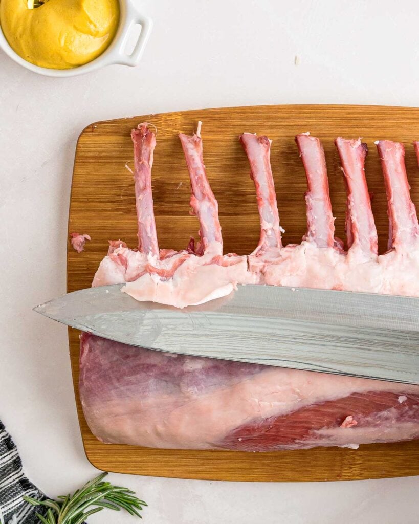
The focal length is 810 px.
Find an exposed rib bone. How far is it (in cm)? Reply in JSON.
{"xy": [145, 188], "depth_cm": 45.5}
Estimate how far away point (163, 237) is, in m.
0.484
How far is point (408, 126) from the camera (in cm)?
47.9
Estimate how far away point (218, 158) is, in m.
0.482
